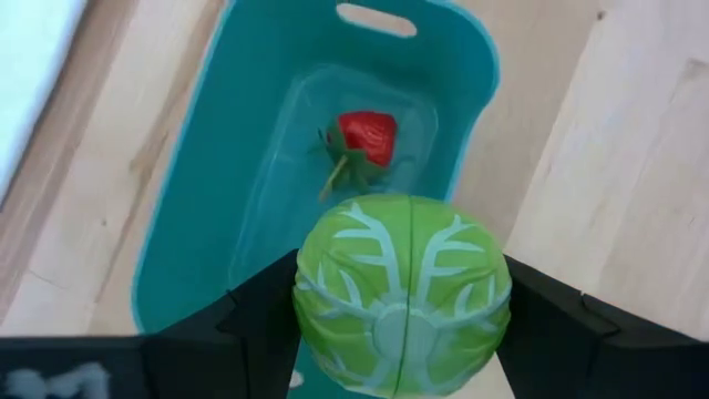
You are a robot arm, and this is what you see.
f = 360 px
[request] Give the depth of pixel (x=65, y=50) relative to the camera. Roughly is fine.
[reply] ~8 inches
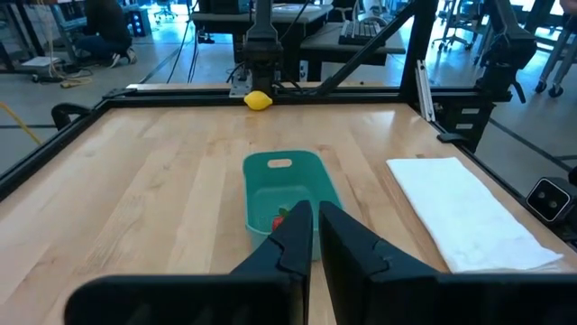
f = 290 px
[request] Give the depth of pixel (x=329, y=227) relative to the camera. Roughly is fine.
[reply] ~3 inches
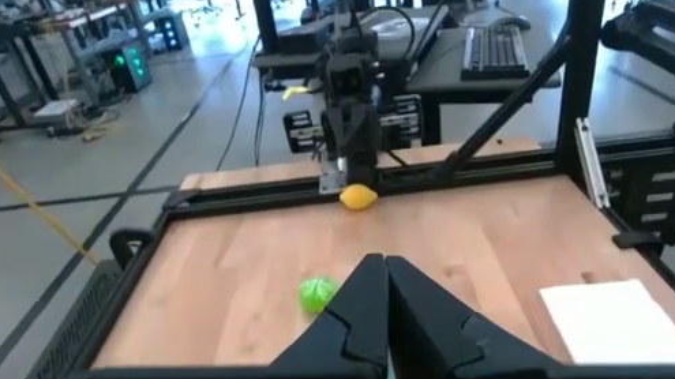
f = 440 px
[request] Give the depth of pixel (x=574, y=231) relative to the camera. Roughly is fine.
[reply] ~25 inches
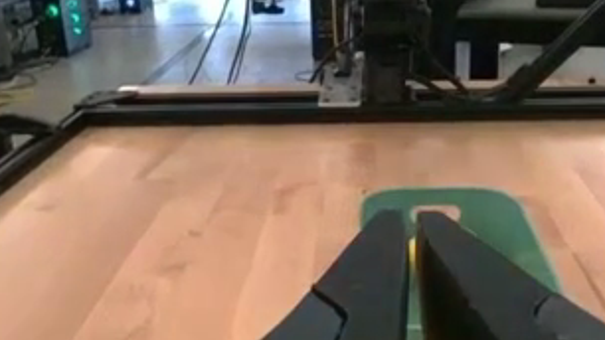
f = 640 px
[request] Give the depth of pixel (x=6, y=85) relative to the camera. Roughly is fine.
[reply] ~149 inches
